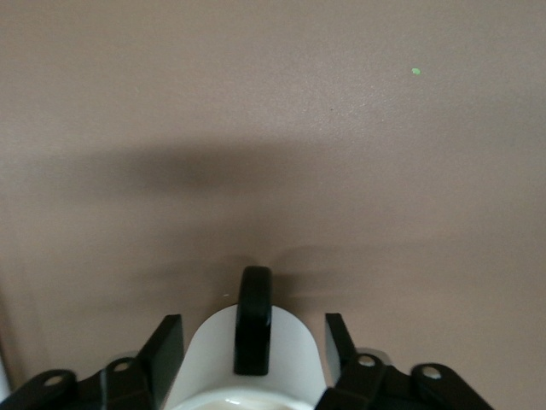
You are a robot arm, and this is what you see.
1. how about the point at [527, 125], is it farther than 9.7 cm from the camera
Yep.
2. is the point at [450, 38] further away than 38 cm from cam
Nope.
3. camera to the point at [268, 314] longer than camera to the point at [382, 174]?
Nope.
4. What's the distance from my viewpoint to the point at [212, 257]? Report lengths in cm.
~21.3 cm.
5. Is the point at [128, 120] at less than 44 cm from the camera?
Yep.
